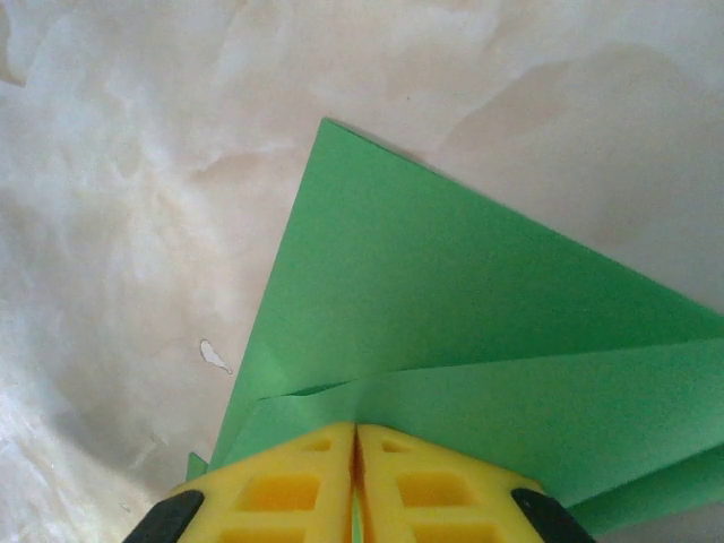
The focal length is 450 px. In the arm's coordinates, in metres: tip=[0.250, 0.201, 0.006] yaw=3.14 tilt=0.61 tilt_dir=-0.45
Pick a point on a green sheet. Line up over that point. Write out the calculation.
Green sheet: at (403, 270)
Going straight down, the gripper lands at: (365, 444)
Offset right in the picture ≈ 0.009 m
Offset up in the picture ≈ 0.038 m
Picture right, in the arm's axes = (cos(yaw), sin(yaw)) = (cos(3.14), sin(3.14)) = (-1.000, 0.002)
Picture up, in the arm's axes = (-sin(yaw), cos(yaw)) = (-0.002, -1.000)
Move = offset right × picture right + offset up × picture up = 0.009 × (-1.000, 0.002) + 0.038 × (-0.002, -1.000) = (-0.009, -0.038) m
Target = tip + move = (0.250, 0.201) + (-0.009, -0.038) = (0.241, 0.163) m
Length of the move = √((-0.009)² + (-0.038)²) = 0.039 m
Already lined up (within 0.02 m)? 0.039 ≥ 0.02, so no
